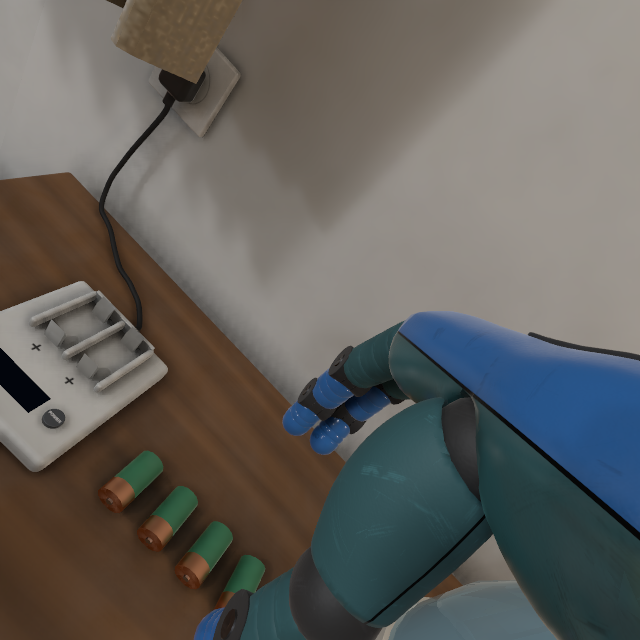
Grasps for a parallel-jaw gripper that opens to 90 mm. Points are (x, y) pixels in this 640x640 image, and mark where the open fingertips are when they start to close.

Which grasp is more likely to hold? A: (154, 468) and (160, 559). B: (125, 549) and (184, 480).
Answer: B

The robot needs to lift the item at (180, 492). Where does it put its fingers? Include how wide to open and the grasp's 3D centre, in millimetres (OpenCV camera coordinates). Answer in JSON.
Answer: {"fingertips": [[146, 499], [183, 539]], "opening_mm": 48, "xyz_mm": [-135, 174, 366]}

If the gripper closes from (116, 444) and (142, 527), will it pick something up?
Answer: No

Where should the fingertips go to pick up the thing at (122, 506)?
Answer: [[109, 463], [147, 503]]

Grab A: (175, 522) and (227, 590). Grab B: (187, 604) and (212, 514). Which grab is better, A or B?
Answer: B

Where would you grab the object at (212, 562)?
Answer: [[181, 535], [218, 575]]

